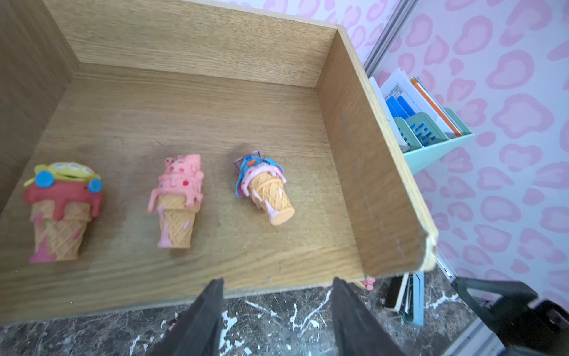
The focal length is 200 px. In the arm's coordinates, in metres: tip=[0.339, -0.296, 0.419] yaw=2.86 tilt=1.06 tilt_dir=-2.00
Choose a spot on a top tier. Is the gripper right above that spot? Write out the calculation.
Top tier: pixel (215, 117)
Spot straight below the gripper: (252, 300)
Gap right in the image ≈ -0.058 m
Gap up in the image ≈ 0.180 m
Image right, in the arm's axes = (cos(yaw), sin(yaw)) = (cos(2.86), sin(2.86)) = (-0.961, 0.278)
Image up, in the arm's axes = (-sin(yaw), cos(yaw)) = (-0.278, -0.961)
Move = gap right · image right + gap up · image up = -0.058 · (-0.961, 0.278) + 0.180 · (-0.278, -0.961) = (0.006, -0.189) m
New position = tip + move = (0.339, -0.296) + (0.006, -0.189) = (0.345, -0.485) m
Length of the move = √(0.006² + (-0.189)²) = 0.189 m
Lined up (within 0.02 m)? 0.189 ≥ 0.02, so no
